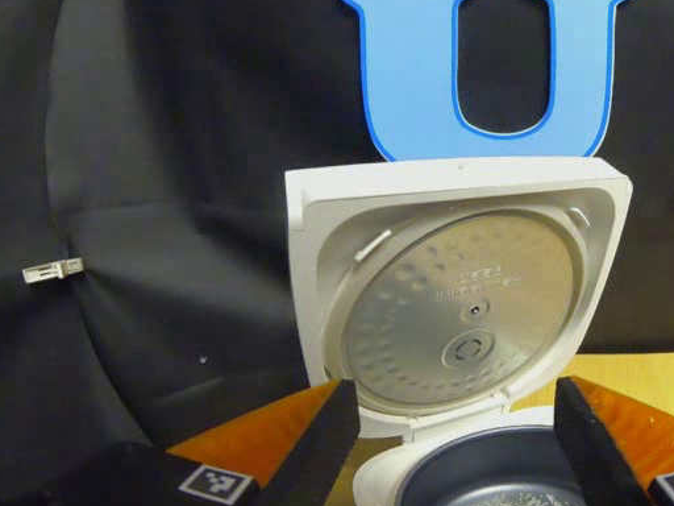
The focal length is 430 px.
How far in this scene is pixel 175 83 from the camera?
58.4 cm

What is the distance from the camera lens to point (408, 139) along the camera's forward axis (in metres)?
0.490

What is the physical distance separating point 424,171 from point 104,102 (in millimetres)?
611

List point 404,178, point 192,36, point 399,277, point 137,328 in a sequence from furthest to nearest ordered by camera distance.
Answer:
1. point 137,328
2. point 192,36
3. point 399,277
4. point 404,178

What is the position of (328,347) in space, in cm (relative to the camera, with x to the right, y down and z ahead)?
(-0.8, 6.7, 26.3)

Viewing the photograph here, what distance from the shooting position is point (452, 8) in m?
0.386

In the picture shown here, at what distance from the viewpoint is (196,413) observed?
2.507 ft

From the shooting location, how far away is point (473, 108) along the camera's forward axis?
446 mm

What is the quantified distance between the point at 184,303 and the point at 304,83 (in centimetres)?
46.5

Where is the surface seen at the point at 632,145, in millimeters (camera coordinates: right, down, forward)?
(346, -139, 395)

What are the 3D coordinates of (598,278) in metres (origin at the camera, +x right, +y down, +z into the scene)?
(0.209, 0.030, 0.296)

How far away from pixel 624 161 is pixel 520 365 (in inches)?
12.19

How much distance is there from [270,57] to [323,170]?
37.7cm

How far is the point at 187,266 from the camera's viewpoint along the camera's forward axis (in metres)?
0.708

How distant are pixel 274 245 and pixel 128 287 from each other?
0.280 meters

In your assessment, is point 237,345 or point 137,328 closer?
point 137,328

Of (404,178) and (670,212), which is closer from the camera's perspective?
(404,178)

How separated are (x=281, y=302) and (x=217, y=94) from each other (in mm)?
410

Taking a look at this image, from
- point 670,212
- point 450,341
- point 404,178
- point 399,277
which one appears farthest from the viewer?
point 670,212

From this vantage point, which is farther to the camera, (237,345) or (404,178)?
(237,345)

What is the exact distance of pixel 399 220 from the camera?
0.228 m

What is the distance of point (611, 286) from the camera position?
0.516 metres

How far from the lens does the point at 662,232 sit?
1.441 feet
